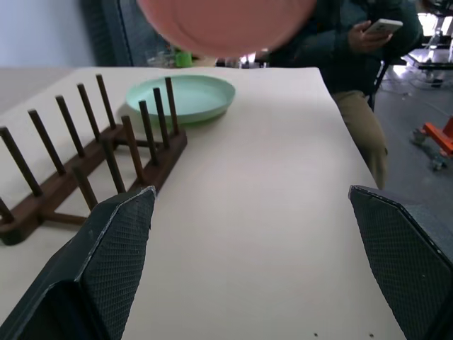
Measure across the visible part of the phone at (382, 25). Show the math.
Actual span ≈ 8.7 cm
Opposite edges: (370, 26), (402, 25)
Span in the image = sqrt((402 - 370)^2 + (26 - 25)^2) = 32 px
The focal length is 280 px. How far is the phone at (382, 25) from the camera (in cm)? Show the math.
Distance = focal length * actual span / span in the image = 280 * 8.7 / 32 = 76.1 cm
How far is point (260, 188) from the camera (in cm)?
31.6
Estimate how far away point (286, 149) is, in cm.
38.0
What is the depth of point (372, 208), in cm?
8.7
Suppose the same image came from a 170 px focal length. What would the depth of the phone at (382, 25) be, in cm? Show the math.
Distance = focal length * actual span / span in the image = 170 * 8.7 / 32 = 46.2 cm
